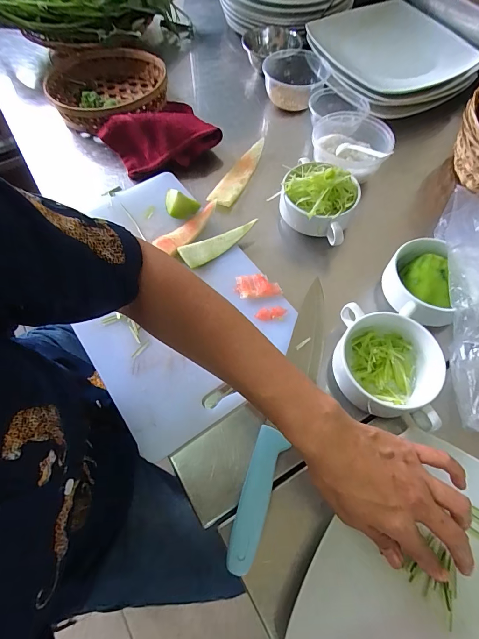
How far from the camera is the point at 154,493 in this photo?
0.518m

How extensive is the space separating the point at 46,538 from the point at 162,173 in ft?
1.498

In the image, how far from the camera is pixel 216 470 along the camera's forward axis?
468 mm

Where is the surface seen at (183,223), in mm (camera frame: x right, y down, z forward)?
(-76, -130, 467)

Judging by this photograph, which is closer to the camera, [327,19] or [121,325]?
[121,325]

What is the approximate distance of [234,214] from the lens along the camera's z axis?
507mm

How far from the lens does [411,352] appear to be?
0.385m

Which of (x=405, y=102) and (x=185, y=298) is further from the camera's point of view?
(x=405, y=102)

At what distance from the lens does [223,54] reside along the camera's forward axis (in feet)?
2.261

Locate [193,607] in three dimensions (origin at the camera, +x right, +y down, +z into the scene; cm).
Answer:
(-12.4, 78.6, 94.0)

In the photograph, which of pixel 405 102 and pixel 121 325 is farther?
pixel 405 102

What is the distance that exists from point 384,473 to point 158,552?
14.82 inches

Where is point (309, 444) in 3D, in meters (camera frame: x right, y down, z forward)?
(0.055, 0.098, 0.268)

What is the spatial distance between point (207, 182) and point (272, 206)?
0.125 metres

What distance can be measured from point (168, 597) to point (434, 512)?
43.6 cm

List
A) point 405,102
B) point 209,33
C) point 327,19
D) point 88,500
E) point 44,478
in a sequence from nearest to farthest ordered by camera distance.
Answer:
1. point 44,478
2. point 88,500
3. point 405,102
4. point 327,19
5. point 209,33

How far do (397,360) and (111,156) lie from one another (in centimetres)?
50.9

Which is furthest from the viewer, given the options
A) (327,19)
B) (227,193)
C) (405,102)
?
(327,19)

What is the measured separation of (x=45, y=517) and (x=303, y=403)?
20.4 cm

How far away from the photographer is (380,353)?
373 millimetres

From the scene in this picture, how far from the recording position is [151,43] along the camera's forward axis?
809 mm

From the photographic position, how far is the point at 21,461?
23.0 centimetres

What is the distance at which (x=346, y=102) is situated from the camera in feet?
1.925
